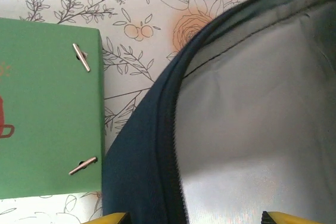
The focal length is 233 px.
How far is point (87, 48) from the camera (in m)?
0.13
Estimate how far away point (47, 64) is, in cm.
12.0
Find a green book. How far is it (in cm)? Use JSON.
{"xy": [48, 108], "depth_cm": 12.0}
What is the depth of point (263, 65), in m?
0.20
